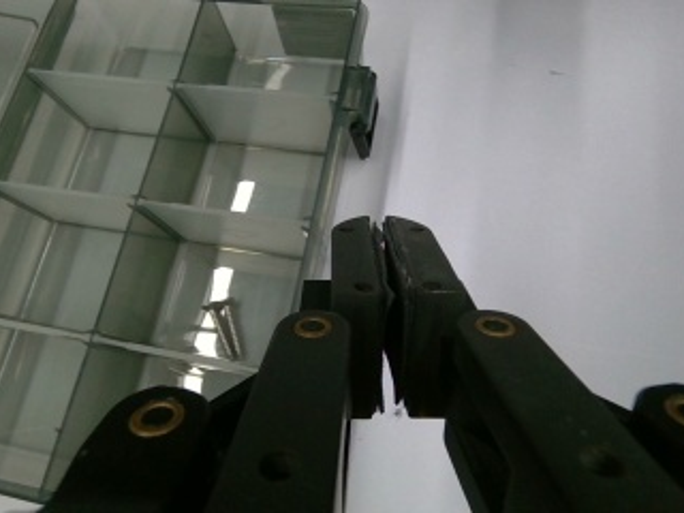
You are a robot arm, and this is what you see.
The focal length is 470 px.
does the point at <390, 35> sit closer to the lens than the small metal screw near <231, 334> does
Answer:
no
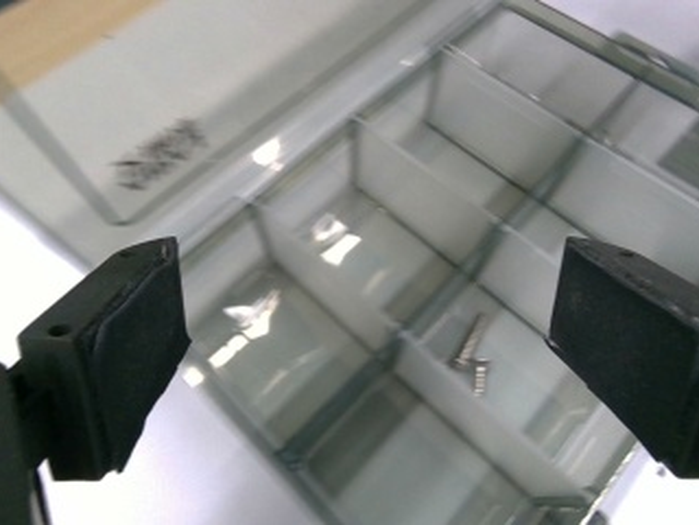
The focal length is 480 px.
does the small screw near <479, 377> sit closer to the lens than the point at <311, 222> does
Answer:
yes
